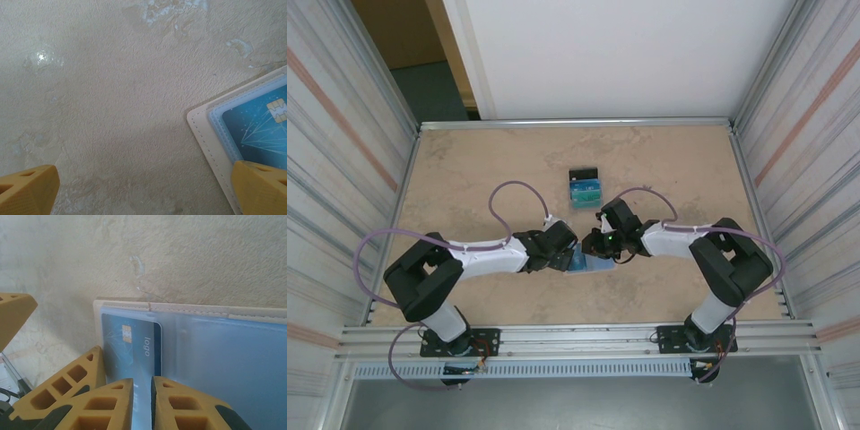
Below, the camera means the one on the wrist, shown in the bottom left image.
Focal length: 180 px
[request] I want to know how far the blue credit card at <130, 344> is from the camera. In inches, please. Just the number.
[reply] 4.5
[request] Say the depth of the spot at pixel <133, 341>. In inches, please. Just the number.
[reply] 4.4
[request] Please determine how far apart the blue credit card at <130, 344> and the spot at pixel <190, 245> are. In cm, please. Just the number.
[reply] 6.7
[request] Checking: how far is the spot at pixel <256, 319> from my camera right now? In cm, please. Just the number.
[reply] 6.9
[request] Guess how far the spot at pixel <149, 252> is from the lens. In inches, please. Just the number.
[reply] 3.8
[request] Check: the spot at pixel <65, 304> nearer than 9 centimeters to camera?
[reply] No.
